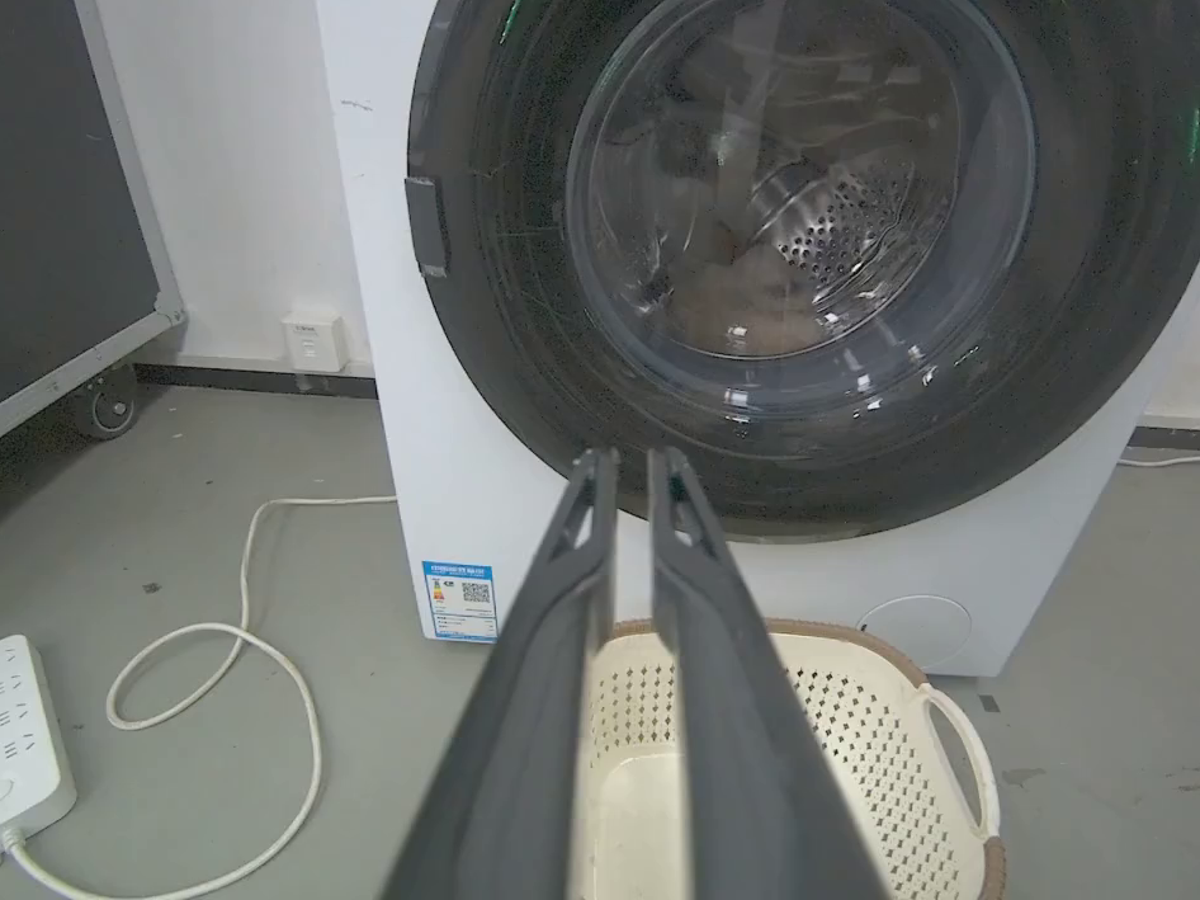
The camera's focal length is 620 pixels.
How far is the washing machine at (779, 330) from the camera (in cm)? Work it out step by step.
Actual size ~ 60.8 cm
Edges: (371, 330), (1184, 330)
Size in the image = 1184 - 371 = 813 px
Depth = focal length * actual size / size in the image = 620 * 60.8 / 813 = 46.4 cm
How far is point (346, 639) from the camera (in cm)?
69.7
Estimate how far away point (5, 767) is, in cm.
52.3
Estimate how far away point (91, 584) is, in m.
0.757
